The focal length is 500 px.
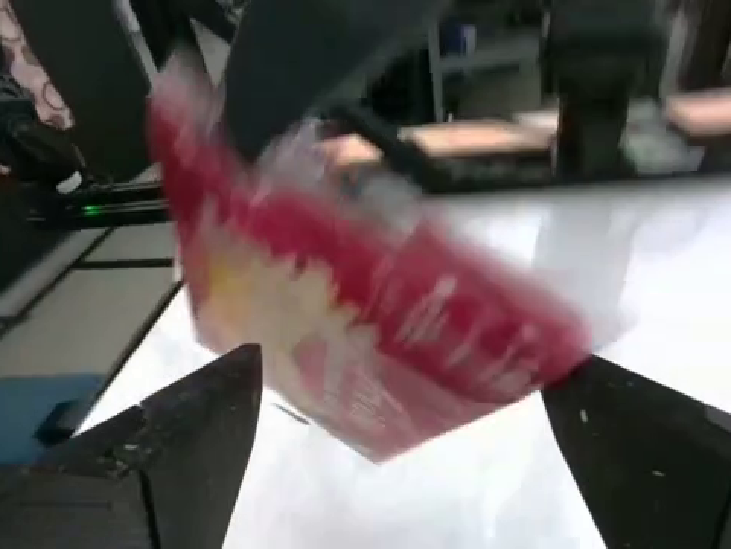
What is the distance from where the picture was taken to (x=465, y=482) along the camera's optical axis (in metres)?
0.249

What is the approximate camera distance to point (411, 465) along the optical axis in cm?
26.1

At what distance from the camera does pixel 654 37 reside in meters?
0.369

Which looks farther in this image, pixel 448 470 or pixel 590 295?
pixel 590 295

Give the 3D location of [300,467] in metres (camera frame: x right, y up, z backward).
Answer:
(-0.036, -0.106, -0.270)

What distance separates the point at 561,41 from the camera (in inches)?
15.06

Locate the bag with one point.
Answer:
(349,336)

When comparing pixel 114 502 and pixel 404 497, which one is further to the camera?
pixel 404 497

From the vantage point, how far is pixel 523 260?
38.1 cm

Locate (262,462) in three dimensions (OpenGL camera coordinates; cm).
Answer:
(-5.8, -10.6, -27.5)

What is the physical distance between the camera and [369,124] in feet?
1.430

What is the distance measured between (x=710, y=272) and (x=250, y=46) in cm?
35.5

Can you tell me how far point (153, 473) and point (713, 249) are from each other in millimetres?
407

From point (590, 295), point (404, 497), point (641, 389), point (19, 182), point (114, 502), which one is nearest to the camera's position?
point (114, 502)

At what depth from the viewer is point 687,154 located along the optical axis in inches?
17.23

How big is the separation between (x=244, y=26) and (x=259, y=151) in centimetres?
2.4

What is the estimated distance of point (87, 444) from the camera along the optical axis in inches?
2.39

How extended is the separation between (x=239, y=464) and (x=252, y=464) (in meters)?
0.203
